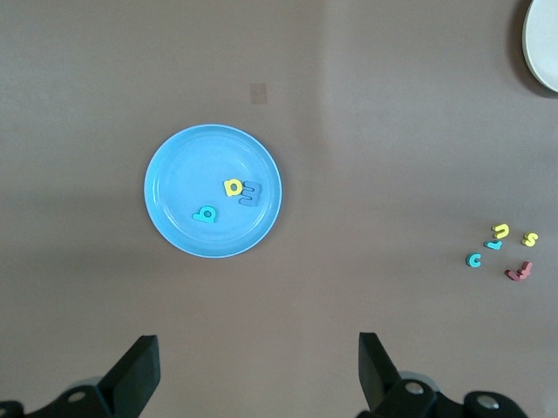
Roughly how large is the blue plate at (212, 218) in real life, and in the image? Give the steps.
Physical span ≈ 19.9 cm
Edges: (144, 191), (281, 191)
Apparent span = 281 - 144 = 137 px
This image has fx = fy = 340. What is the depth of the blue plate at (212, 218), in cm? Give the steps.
Distance from the camera = focal length × physical span / apparent span = 340 × 19.9 / 137 = 49.4 cm
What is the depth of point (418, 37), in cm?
50.8
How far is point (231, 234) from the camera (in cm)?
52.9
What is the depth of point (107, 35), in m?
0.46
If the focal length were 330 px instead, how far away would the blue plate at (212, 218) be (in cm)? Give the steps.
Distance from the camera = focal length × physical span / apparent span = 330 × 19.9 / 137 = 47.9 cm
